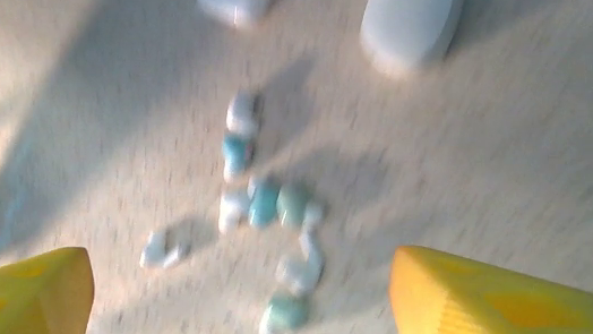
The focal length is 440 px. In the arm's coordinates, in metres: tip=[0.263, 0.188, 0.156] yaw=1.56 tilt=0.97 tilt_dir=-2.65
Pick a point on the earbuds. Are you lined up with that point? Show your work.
Earbuds: at (260, 204)
Going straight down, the gripper lands at: (417, 267)
Offset right in the picture ≈ -0.075 m
Offset up in the picture ≈ 0.033 m
Picture right, in the arm's axes = (cos(yaw), sin(yaw)) = (cos(1.56), sin(1.56)) = (0.011, 1.000)
Picture up, in the arm's axes = (-sin(yaw), cos(yaw)) = (-1.000, 0.011)
Move = offset right * picture right + offset up * picture up = -0.075 * (0.011, 1.000) + 0.033 * (-1.000, 0.011) = (-0.034, -0.075) m
Goal = tip + move = (0.263, 0.188) + (-0.034, -0.075) = (0.229, 0.113) m
Distance to move = sqrt((-0.034)^2 + (-0.075)^2) = 0.082 m
Lined up (within 0.02 m)? 0.082 >= 0.02, so no
